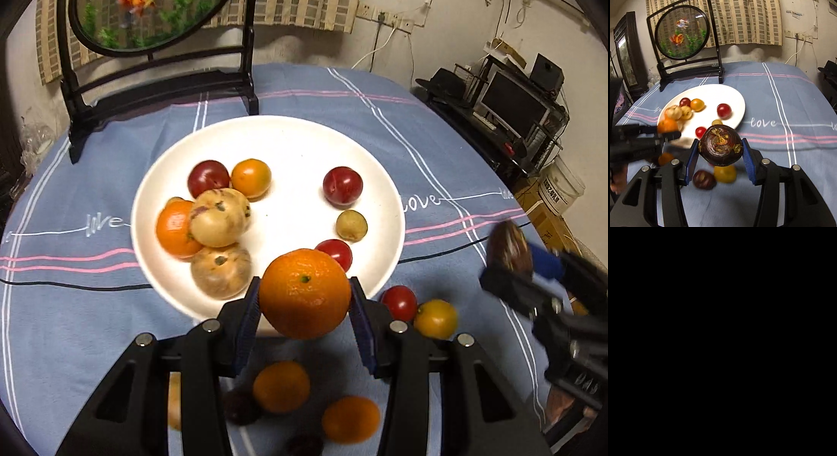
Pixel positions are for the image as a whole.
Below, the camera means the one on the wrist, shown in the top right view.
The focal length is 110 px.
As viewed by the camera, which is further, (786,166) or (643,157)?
(786,166)

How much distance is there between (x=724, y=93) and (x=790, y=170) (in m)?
0.309

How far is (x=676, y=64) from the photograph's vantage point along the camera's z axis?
483mm

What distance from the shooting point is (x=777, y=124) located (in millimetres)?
236

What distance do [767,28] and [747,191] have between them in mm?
1063

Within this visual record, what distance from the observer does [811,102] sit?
26.6 centimetres

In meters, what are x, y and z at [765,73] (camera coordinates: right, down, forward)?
(0.192, -0.184, 0.443)

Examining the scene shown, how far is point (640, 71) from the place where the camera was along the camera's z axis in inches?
44.89

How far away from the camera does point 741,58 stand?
3.310 ft

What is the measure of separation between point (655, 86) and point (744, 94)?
1.774ft

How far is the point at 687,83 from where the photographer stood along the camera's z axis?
19.59 inches

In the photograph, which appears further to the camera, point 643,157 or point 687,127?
point 687,127

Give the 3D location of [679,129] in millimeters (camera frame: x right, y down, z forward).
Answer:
(-112, 41, 258)

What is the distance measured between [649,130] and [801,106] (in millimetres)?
391

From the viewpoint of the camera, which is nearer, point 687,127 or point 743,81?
point 687,127

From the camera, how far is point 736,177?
15.8 centimetres

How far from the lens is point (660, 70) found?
1.615ft
